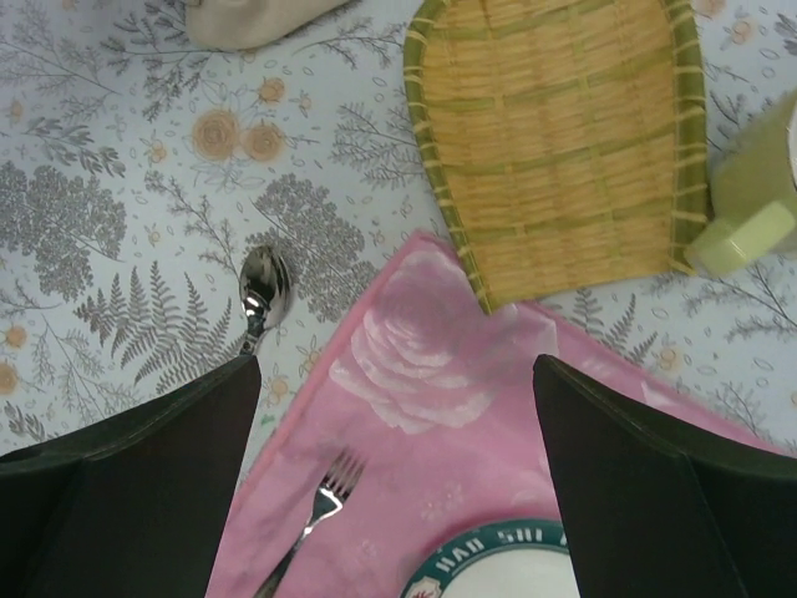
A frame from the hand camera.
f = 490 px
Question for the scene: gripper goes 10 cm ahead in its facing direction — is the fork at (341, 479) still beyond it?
no
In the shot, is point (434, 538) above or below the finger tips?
below
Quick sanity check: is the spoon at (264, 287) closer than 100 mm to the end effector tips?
no
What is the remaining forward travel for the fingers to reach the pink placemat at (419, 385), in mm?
94
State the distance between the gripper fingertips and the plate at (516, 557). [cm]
24.0
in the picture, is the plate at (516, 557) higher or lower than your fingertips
lower
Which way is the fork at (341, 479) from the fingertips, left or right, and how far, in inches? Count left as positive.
1.6
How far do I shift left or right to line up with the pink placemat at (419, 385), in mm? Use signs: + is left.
-15
